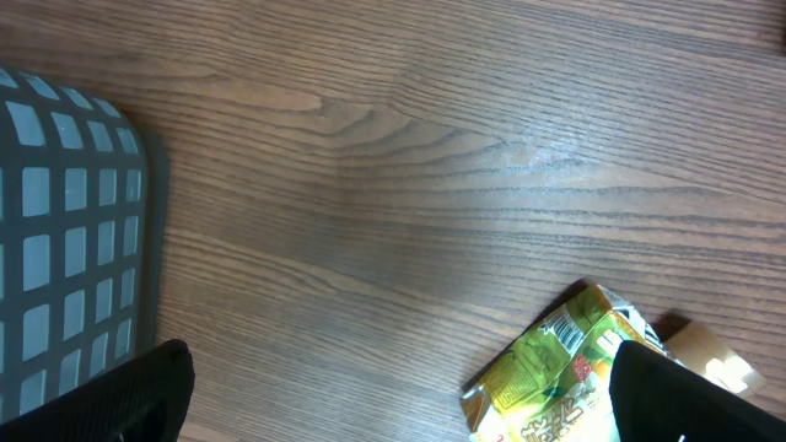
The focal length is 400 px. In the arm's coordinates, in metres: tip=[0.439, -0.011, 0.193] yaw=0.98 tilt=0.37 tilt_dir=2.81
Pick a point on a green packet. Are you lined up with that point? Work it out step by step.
Green packet: at (536, 400)
Where the gripper would land: (421, 241)
Error right in the picture ≈ 0.077 m
Error up in the picture ≈ -0.097 m
Picture right, in the arm's axes = (cos(yaw), sin(yaw)) = (cos(0.98), sin(0.98)) = (0.557, 0.830)
Picture up, in the arm's axes = (-sin(yaw), cos(yaw)) = (-0.830, 0.557)
Move = error right · picture right + error up · picture up = 0.077 · (0.557, 0.830) + (-0.097) · (-0.830, 0.557) = (0.123, 0.010) m
Target = tip + move = (0.439, -0.011) + (0.123, 0.010) = (0.562, -0.001) m
Distance to move = √(0.123² + 0.010²) = 0.123 m
Lined up (within 0.02 m)? 0.123 ≥ 0.02, so no
